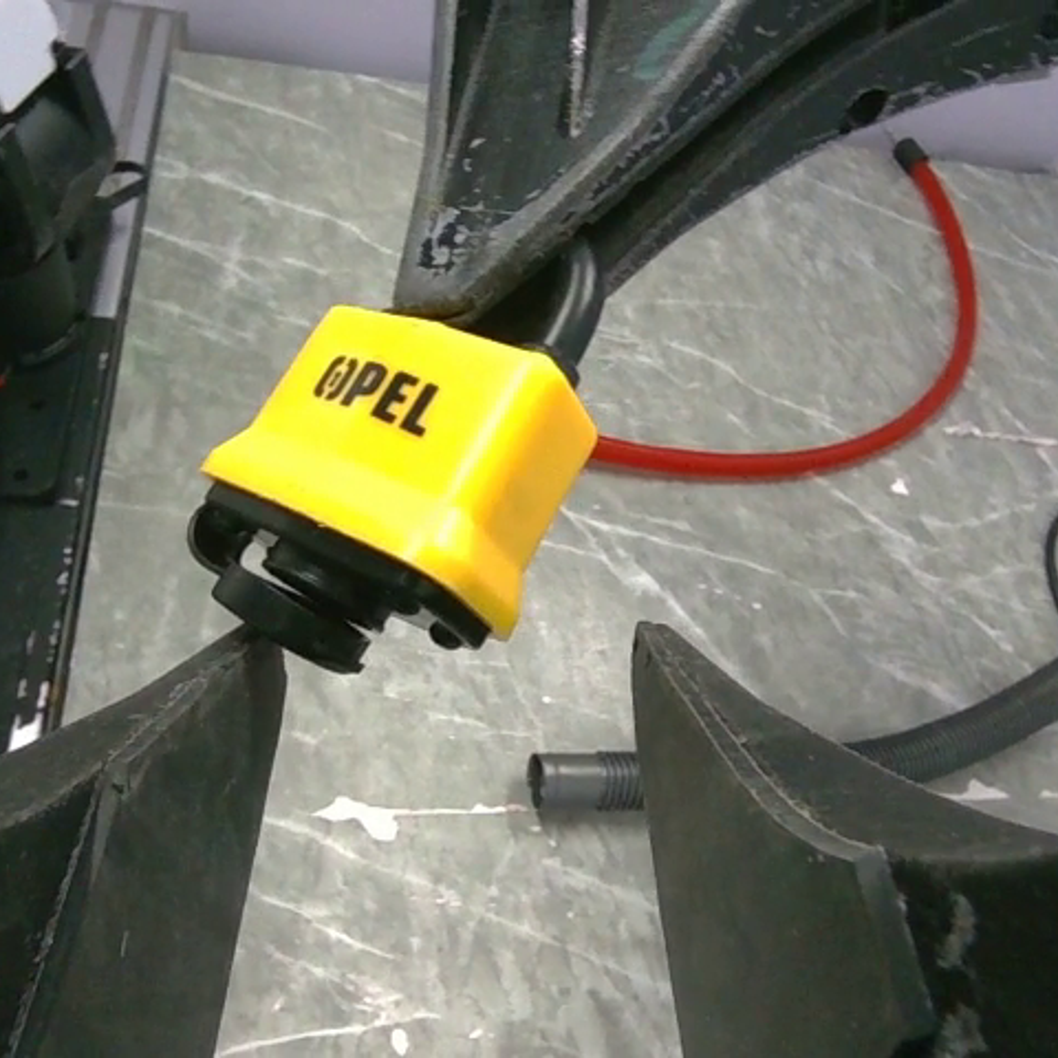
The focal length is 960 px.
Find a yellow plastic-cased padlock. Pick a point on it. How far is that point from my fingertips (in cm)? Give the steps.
Where the fingertips would meet: pixel (454, 645), depth: about 14.9 cm
Yellow plastic-cased padlock: pixel (417, 441), depth: about 12.3 cm
Forward = object depth - fingertip depth = 12.3 - 14.9 = -2.6 cm
Right of the fingertips: about -0.4 cm
Down from the fingertips: about -2.9 cm
Total distance = sqrt(forward^2 + right^2 + down^2) = sqrt((-2.6)^2 + (-0.4)^2 + (-2.9)^2) = 3.9 cm
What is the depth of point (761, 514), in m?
0.521
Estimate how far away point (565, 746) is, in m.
0.426
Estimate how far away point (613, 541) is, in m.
0.492
